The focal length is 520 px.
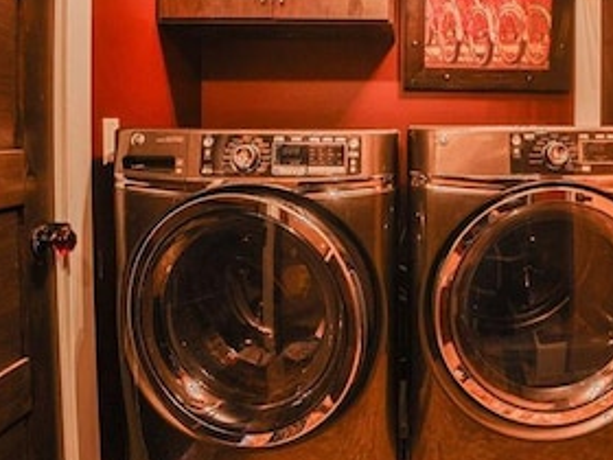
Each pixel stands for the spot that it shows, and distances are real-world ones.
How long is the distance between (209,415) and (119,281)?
0.39 meters

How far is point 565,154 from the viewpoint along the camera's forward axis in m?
1.13

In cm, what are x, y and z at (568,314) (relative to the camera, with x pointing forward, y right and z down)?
(126, 67, 22)

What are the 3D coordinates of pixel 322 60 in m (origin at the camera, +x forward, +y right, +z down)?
(2.07, 0.08, -0.69)

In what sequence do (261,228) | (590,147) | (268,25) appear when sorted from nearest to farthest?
(590,147)
(261,228)
(268,25)

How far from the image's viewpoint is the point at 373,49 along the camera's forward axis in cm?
201

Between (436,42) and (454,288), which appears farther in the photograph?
(436,42)

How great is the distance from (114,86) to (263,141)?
0.53 metres

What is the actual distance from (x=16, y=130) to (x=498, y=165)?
3.44ft

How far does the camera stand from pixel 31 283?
1.36m

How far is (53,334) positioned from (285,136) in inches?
26.4

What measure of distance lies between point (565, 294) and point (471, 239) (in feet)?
1.00

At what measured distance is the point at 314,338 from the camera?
1.39 meters

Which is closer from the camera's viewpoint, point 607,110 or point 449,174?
point 449,174

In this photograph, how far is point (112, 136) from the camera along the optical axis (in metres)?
1.54

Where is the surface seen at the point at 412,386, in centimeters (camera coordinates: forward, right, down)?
(138, 29, 39)

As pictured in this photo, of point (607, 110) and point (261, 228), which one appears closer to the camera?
point (261, 228)

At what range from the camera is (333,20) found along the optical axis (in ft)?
5.32

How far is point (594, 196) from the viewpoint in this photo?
3.66 feet

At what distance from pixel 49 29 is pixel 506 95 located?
151 cm

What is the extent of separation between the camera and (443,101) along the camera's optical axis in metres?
2.00

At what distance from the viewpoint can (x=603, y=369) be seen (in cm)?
125

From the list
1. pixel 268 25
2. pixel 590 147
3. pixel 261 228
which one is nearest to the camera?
pixel 590 147
